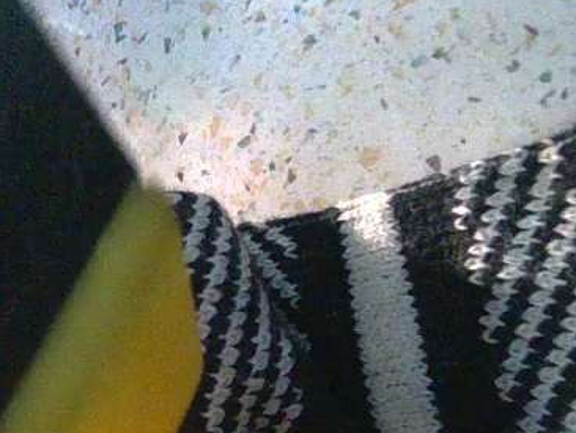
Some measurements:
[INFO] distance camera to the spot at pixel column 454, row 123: 103 mm
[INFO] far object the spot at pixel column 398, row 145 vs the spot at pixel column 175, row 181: The spot at pixel column 175, row 181
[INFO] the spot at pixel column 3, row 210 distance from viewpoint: 36 mm
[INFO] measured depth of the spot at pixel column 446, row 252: 91 mm
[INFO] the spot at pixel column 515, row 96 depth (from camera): 99 mm
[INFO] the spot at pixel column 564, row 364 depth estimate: 81 mm
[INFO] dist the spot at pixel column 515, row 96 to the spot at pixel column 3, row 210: 83 mm
